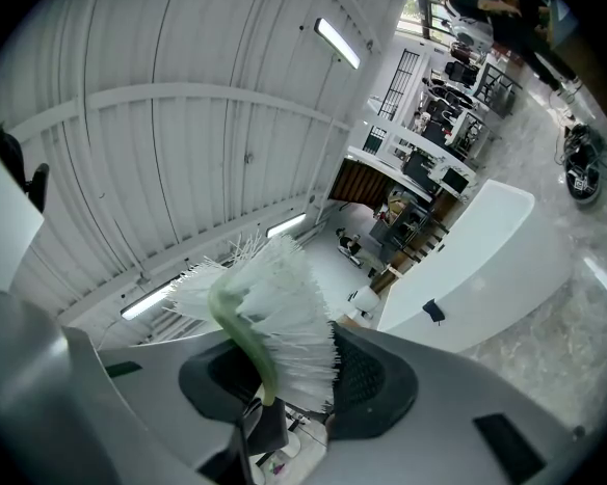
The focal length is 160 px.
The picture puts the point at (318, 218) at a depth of 4.22 metres.
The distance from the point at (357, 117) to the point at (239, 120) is 2.55 metres.
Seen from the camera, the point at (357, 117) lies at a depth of 2.66 metres.
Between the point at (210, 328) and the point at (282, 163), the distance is 3.02 metres.
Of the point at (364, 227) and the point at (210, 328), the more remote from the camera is the point at (364, 227).
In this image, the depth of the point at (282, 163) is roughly 2.32 metres.
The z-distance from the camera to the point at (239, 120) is 1.36 metres.
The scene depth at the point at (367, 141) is 5.87 metres.
